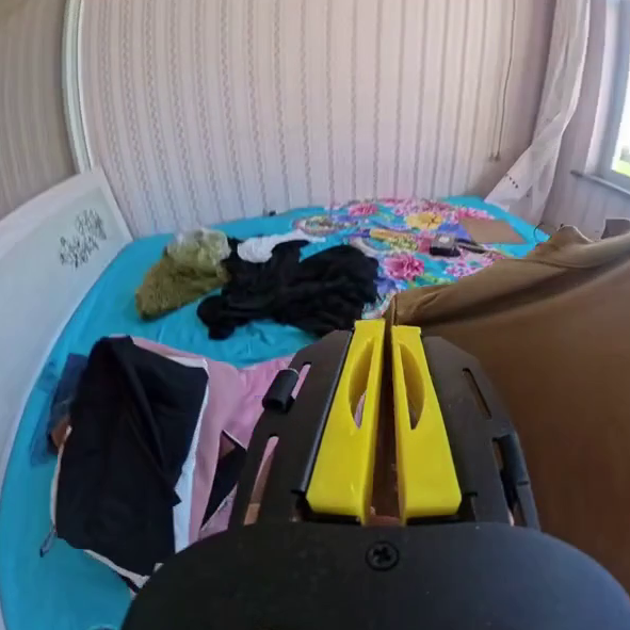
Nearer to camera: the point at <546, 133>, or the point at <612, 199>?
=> the point at <612, 199>
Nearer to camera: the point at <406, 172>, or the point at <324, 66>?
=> the point at <324, 66>
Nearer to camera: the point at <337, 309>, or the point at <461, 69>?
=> the point at <337, 309>
